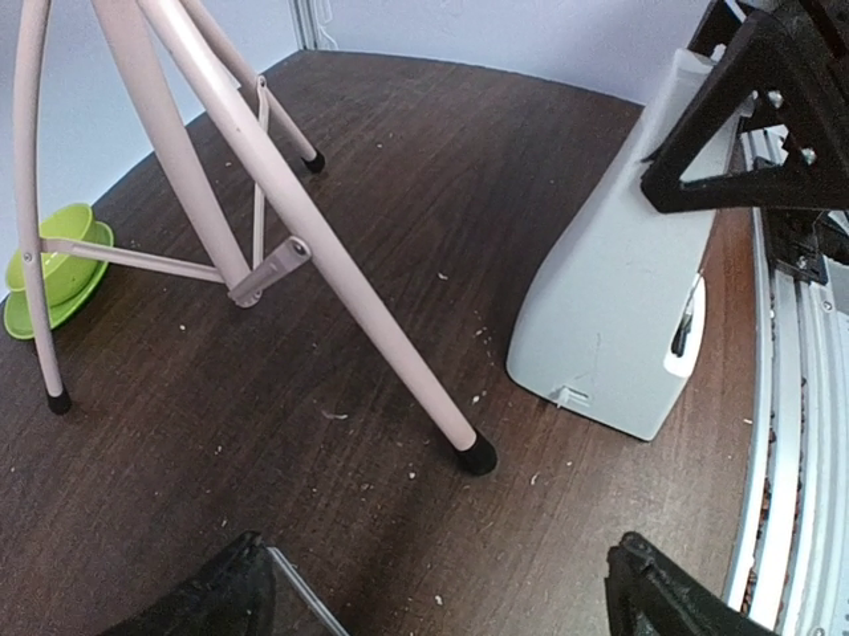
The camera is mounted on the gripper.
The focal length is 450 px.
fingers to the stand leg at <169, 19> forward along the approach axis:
8.0 cm
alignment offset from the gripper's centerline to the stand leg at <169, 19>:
9.4 cm left, 14.0 cm up
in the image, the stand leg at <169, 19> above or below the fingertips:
above
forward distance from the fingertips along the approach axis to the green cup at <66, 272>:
22.5 cm
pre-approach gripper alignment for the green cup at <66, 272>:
32.6 cm left, 1.1 cm up
